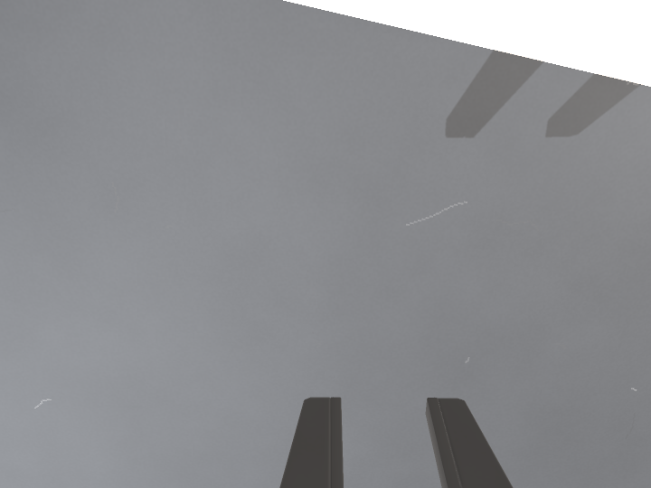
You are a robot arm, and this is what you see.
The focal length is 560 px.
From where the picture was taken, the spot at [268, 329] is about 5.9 in away.
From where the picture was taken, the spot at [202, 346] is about 6.0 in away.
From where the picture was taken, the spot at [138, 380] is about 6.2 in away.
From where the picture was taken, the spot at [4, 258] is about 5.5 in away.
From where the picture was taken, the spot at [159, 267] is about 5.6 in away.
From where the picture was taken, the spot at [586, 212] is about 5.3 in away.
